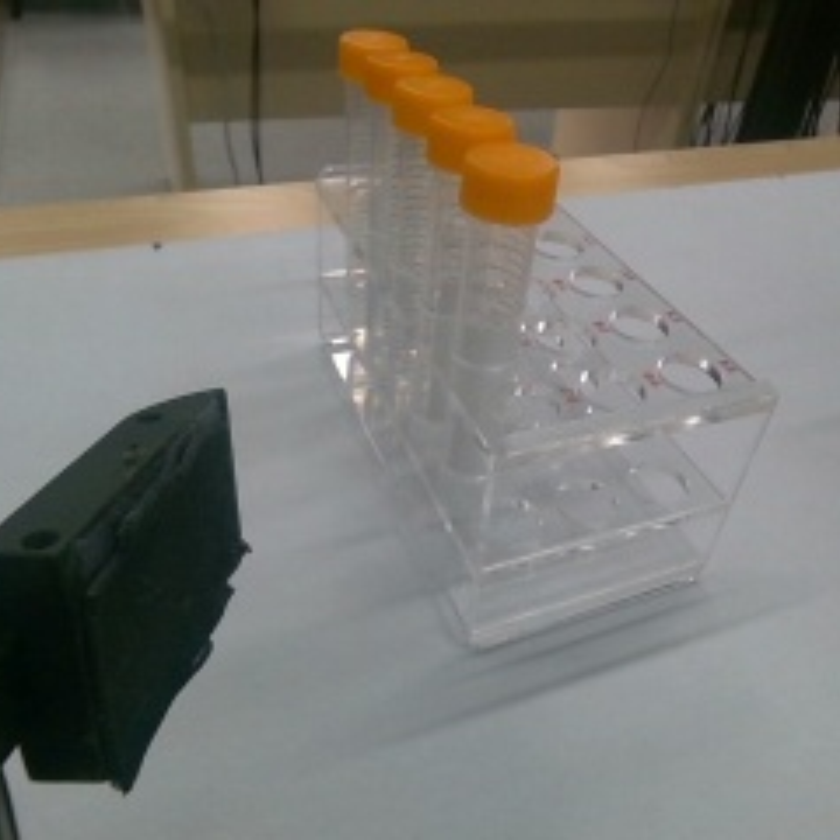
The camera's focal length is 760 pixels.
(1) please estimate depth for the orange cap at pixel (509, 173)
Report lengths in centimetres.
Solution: It's about 16 centimetres away.
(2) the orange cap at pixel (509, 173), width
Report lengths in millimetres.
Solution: About 19 millimetres.
